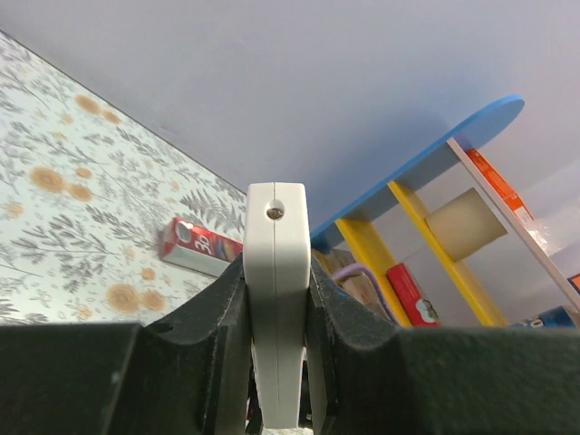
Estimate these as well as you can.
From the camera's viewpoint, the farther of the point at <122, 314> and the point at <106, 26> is the point at <106, 26>.
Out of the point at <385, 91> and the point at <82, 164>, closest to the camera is the point at <82, 164>.
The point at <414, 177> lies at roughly 0.72 meters from the camera.
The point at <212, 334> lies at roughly 0.07 meters from the camera.
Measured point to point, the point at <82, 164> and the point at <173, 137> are 0.25 meters apart.
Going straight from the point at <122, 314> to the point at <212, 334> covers 0.40 meters.
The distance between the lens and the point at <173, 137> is 0.73 meters.
